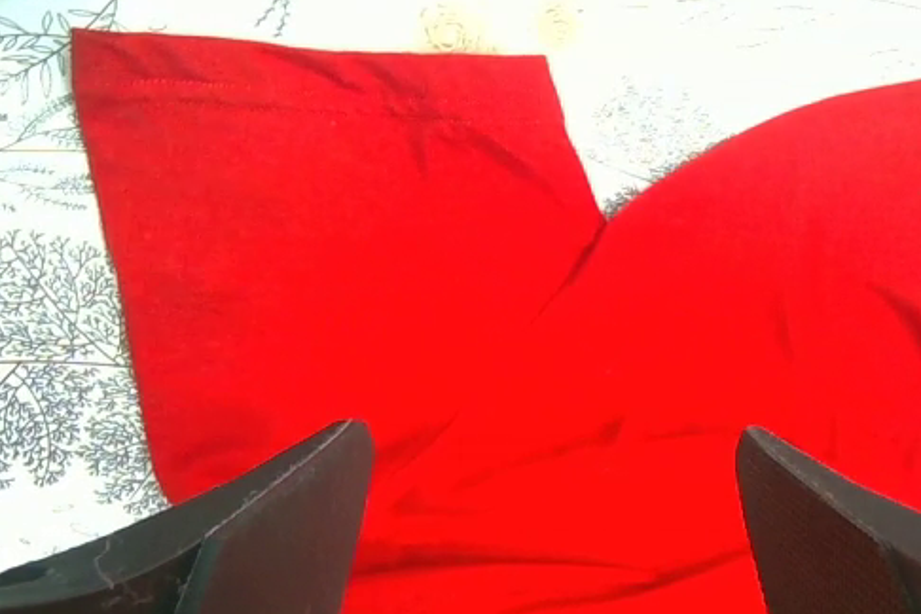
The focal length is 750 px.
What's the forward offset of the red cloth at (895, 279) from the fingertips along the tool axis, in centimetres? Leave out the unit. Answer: 18.3
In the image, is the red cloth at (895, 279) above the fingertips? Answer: yes
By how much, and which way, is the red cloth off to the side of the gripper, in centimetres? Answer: right 17.0
